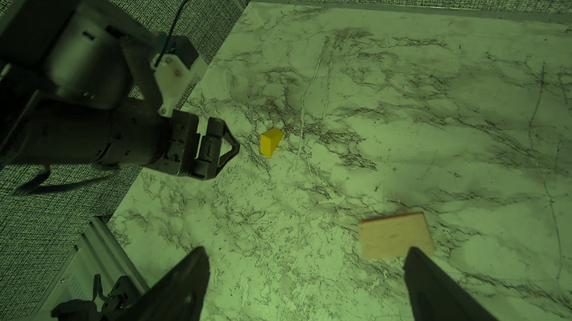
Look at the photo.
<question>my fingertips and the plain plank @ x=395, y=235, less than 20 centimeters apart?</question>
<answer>Yes.</answer>
